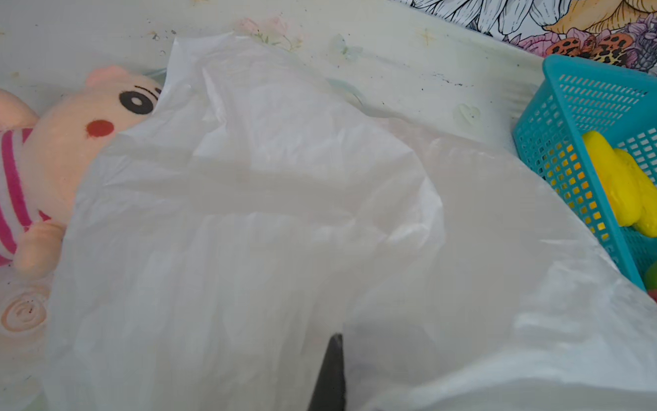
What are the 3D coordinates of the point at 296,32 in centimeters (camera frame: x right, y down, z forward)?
(-4.2, -21.9, 43.0)

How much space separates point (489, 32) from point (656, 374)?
596mm

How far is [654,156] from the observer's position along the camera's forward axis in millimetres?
466

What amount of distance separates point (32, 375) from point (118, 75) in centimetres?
20.4

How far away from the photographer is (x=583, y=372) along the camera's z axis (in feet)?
0.274

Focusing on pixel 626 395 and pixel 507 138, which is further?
pixel 507 138

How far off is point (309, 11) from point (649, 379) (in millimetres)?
485

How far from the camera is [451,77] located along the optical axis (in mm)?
475

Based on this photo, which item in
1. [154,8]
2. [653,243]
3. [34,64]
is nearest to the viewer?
[34,64]

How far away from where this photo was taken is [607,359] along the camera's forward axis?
0.281 feet

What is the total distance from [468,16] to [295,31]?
0.310 metres

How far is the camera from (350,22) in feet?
1.522

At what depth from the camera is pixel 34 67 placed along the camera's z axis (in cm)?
32.6

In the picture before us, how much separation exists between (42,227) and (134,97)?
9.9 cm

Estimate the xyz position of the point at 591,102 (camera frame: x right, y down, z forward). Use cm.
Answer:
(37.7, -13.8, 43.9)

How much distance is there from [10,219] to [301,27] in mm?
352

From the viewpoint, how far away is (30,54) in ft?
1.083

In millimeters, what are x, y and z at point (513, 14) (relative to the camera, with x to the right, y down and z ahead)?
(311, -301, 509)

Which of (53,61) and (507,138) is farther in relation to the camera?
(507,138)

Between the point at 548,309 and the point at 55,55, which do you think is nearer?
the point at 548,309

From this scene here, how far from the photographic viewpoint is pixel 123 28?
0.365 meters

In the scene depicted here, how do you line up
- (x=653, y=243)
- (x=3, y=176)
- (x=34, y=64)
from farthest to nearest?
1. (x=653, y=243)
2. (x=34, y=64)
3. (x=3, y=176)

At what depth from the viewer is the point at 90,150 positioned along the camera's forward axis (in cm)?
22.3
